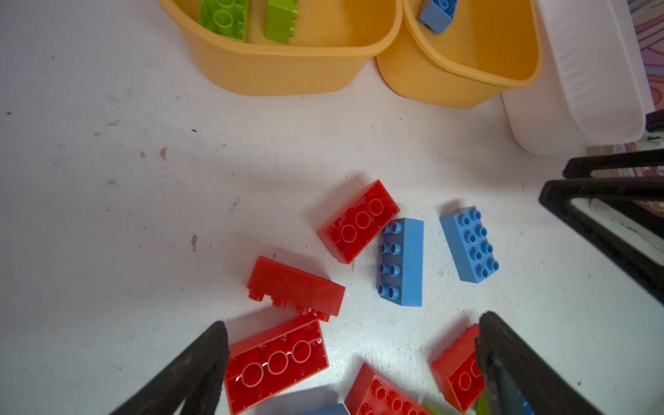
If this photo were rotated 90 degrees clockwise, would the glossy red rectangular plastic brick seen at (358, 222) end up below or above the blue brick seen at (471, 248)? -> Above
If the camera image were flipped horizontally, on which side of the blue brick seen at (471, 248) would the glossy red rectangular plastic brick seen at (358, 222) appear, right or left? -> Right
